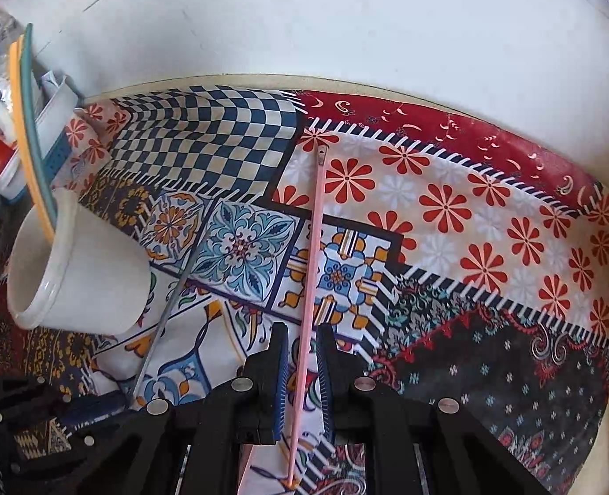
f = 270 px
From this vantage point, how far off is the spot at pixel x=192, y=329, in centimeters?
16.7 cm
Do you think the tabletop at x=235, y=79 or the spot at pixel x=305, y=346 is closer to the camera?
the spot at pixel x=305, y=346
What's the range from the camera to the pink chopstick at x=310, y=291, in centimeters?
16.5 cm
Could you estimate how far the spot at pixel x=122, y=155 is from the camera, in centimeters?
24.5 cm
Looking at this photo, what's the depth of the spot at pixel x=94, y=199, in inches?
9.1 in
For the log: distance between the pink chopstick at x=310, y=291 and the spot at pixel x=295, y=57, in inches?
6.6 in
